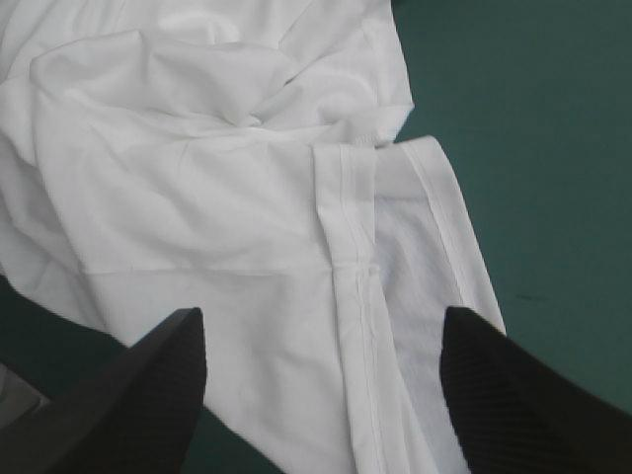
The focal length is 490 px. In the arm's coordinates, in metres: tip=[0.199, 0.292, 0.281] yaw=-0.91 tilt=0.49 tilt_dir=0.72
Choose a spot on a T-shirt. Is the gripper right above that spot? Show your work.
T-shirt: at (197, 197)
Spot straight below the gripper: (323, 303)
Gap right in the picture ≈ -0.078 m
Gap up in the picture ≈ 0.063 m
Picture right, in the arm's axes = (cos(yaw), sin(yaw)) = (cos(-0.91), sin(-0.91)) = (0.614, -0.790)
Picture up, in the arm's axes = (-sin(yaw), cos(yaw)) = (0.790, 0.614)
Move = gap right × picture right + gap up × picture up = -0.078 × (0.614, -0.790) + 0.063 × (0.790, 0.614) = (0.002, 0.100) m
Target = tip + move = (0.199, 0.292) + (0.002, 0.100) = (0.201, 0.392) m
Length of the move = √(0.002² + 0.100²) = 0.100 m
Lined up (within 0.02 m)? 0.100 ≥ 0.02, so no
